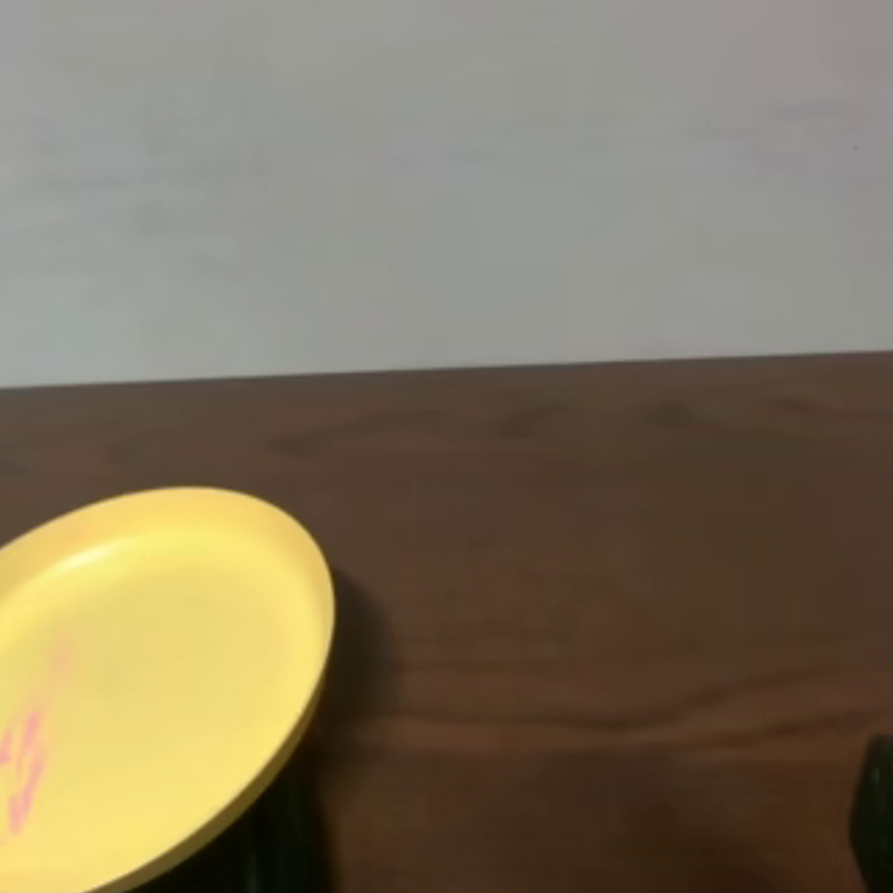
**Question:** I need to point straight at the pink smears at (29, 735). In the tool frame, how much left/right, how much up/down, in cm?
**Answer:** left 13.1 and down 14.6

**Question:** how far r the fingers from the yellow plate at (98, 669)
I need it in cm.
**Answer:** 28.1

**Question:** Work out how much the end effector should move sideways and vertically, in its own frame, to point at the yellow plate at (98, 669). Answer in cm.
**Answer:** left 11.2 and down 13.5

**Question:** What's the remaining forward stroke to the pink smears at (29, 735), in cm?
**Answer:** 19.2

